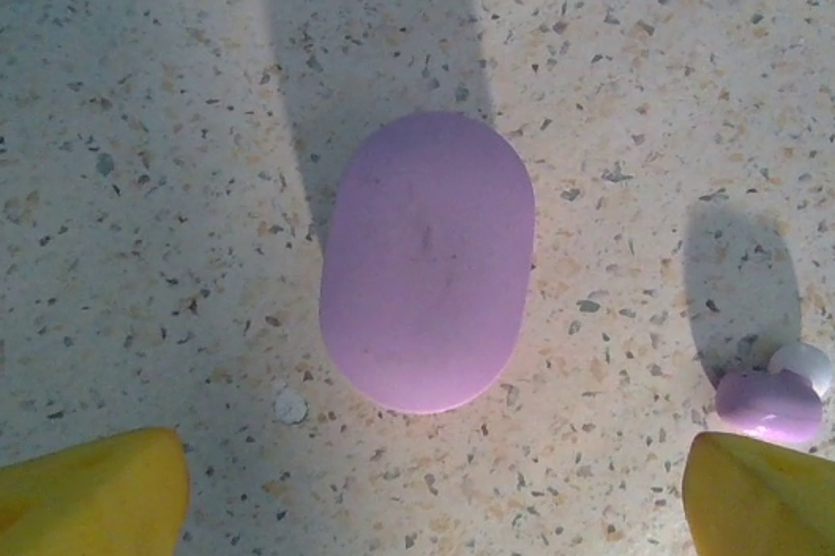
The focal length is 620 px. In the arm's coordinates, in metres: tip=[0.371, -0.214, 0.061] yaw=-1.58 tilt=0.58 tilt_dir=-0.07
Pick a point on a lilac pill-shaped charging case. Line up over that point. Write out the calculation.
Lilac pill-shaped charging case: pixel (430, 240)
Going straight down, the gripper lands at: (425, 410)
Gap right in the picture: about 0.000 m
Gap up in the picture: about 0.037 m
Picture right, in the arm's axes = (cos(yaw), sin(yaw)) = (cos(-1.58), sin(-1.58)) = (-0.009, -1.000)
Picture up, in the arm's axes = (-sin(yaw), cos(yaw)) = (1.000, -0.009)
Move = gap right * picture right + gap up * picture up = 0.000 * (-0.009, -1.000) + 0.037 * (1.000, -0.009) = (0.037, 0.000) m
Target = tip + move = (0.371, -0.214) + (0.037, 0.000) = (0.408, -0.214) m
Length of the move = sqrt(0.037^2 + 0.000^2) = 0.037 m
Lined up before moving (within 0.02 m)? 0.037 >= 0.02, so no
